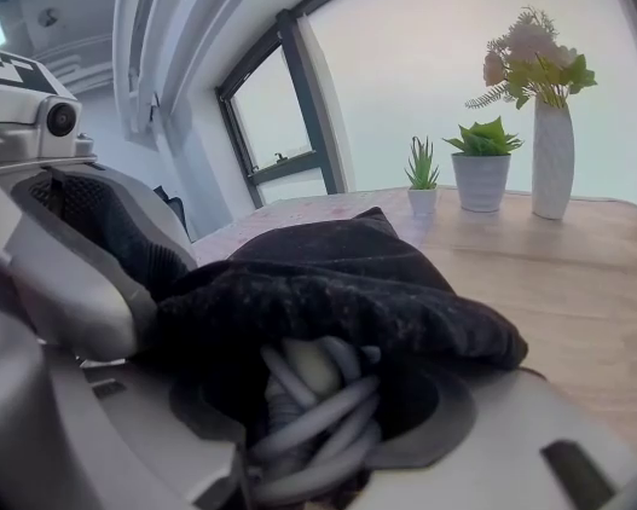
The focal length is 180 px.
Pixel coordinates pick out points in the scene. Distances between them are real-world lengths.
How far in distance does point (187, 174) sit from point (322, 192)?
1.68 m

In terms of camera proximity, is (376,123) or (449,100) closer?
(449,100)

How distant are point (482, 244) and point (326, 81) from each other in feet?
3.56

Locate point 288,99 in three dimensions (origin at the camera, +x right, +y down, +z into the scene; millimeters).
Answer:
(-195, -979, 930)

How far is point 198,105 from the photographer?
3.593 feet

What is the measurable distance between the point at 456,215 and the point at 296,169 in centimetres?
110.8

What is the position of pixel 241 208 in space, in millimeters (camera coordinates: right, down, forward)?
(-709, -422, 1569)

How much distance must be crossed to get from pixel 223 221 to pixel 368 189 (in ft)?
4.71

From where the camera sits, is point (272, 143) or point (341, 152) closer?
point (341, 152)

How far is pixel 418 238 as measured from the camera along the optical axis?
0.814 feet

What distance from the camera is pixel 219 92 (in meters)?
1.16

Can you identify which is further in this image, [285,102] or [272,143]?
[272,143]

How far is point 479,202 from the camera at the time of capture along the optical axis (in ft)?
0.81

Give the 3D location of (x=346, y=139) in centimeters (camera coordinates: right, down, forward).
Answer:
(15.4, -64.3, 90.6)

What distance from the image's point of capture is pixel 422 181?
28.9 centimetres

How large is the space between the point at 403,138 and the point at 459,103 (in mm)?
301

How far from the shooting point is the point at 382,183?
933 millimetres

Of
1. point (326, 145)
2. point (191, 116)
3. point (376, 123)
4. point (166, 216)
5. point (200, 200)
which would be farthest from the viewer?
point (200, 200)

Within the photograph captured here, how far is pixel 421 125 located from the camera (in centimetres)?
64.3

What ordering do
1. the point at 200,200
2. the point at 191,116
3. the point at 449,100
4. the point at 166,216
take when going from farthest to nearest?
the point at 200,200 → the point at 191,116 → the point at 449,100 → the point at 166,216

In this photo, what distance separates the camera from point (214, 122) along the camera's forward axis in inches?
48.41

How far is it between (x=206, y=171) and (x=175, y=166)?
647 millimetres

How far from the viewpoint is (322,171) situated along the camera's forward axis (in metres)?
1.00
